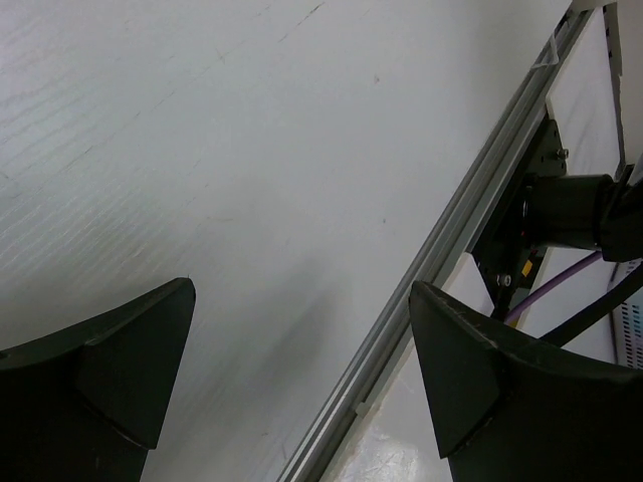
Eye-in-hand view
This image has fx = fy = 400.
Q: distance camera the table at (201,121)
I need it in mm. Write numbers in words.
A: one hundred fifty-seven millimetres
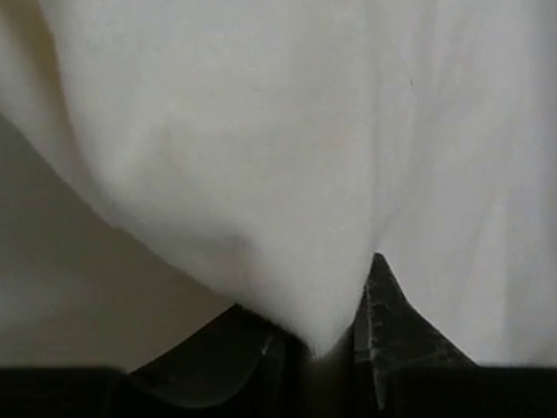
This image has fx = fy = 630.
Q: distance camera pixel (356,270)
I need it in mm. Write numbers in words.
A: one hundred twenty-five millimetres
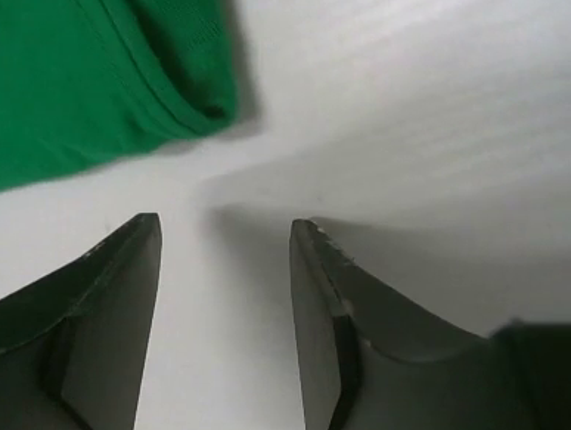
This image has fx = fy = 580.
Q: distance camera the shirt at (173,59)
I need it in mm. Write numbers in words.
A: one hundred fifty-one millimetres
